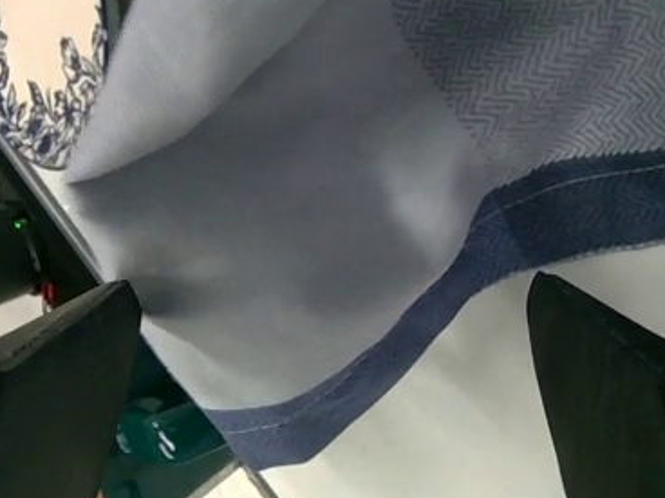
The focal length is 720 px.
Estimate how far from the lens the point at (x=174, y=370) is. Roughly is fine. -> The camera is 0.17 m from the point at (x=174, y=370).
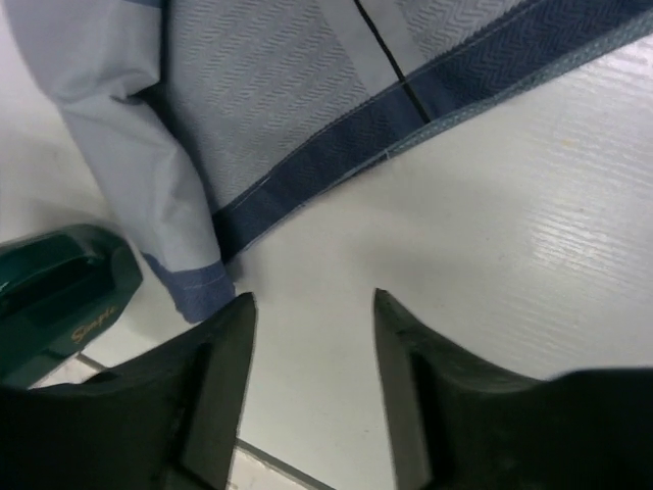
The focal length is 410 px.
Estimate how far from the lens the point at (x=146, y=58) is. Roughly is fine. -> The camera is 0.18 m from the point at (x=146, y=58).
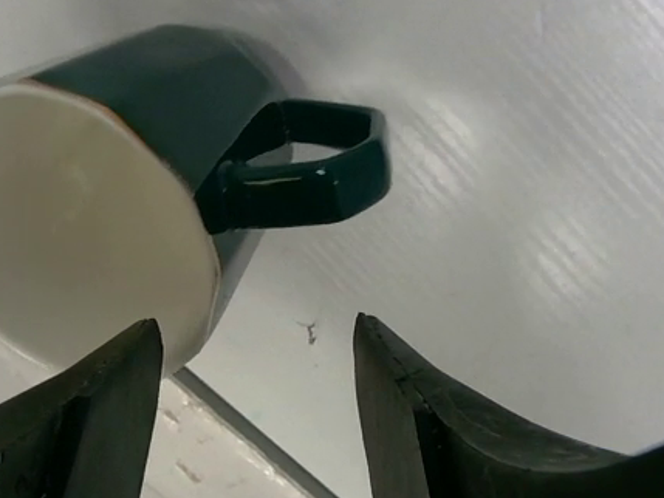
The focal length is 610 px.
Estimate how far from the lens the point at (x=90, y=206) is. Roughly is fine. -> The camera is 0.14 m from the point at (x=90, y=206).
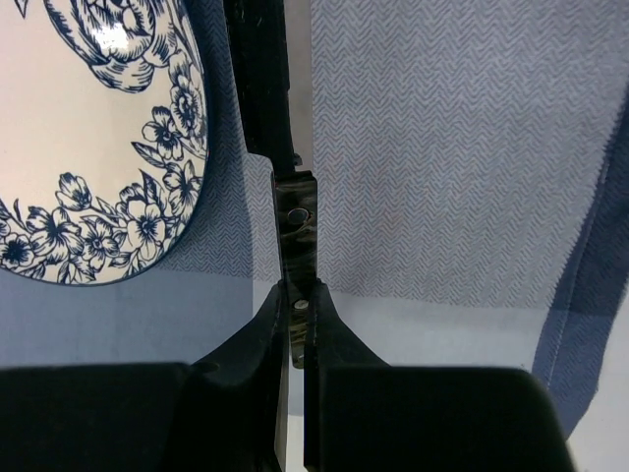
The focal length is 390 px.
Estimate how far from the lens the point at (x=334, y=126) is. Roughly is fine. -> The camera is 0.17 m from the point at (x=334, y=126).
